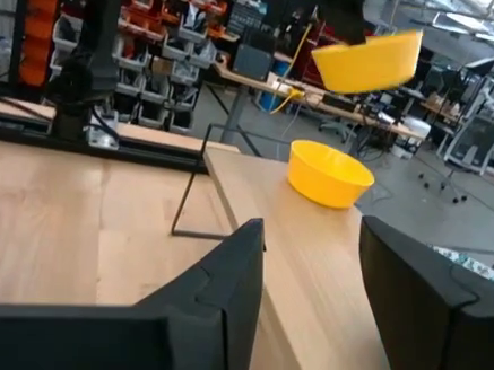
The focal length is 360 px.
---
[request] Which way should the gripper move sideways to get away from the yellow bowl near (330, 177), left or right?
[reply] left
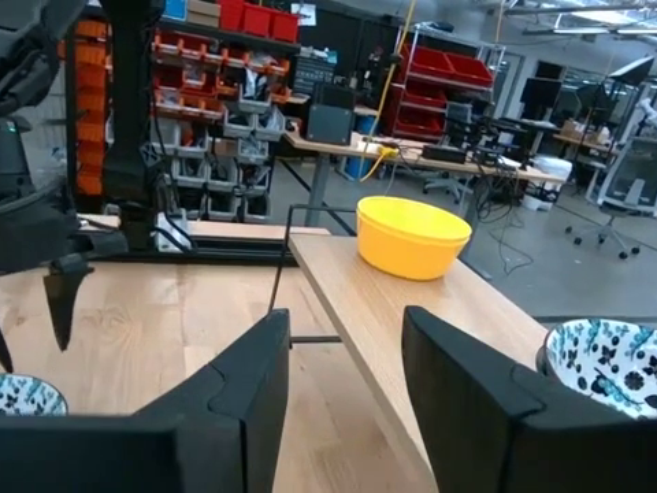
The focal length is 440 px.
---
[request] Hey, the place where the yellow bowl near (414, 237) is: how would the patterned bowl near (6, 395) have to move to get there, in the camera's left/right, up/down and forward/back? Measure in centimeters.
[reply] 34.8 cm right, 13.1 cm up and 5.7 cm forward
